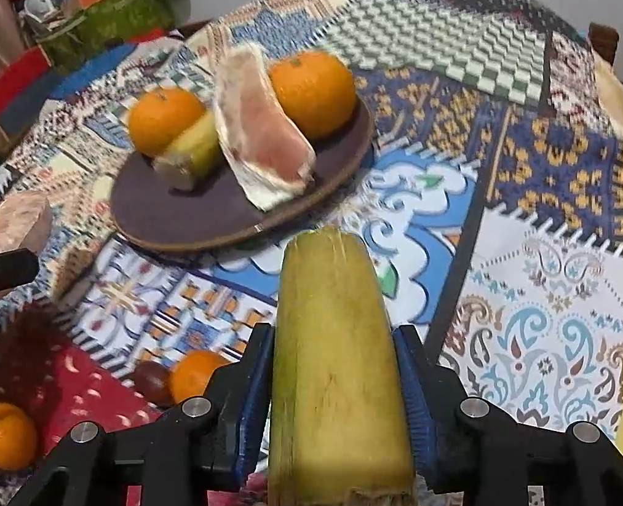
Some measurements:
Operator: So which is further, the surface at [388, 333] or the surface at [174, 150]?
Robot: surface at [174, 150]
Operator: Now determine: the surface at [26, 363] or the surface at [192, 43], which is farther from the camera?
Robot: surface at [192, 43]
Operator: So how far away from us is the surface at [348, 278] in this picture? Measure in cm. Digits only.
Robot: 11.4
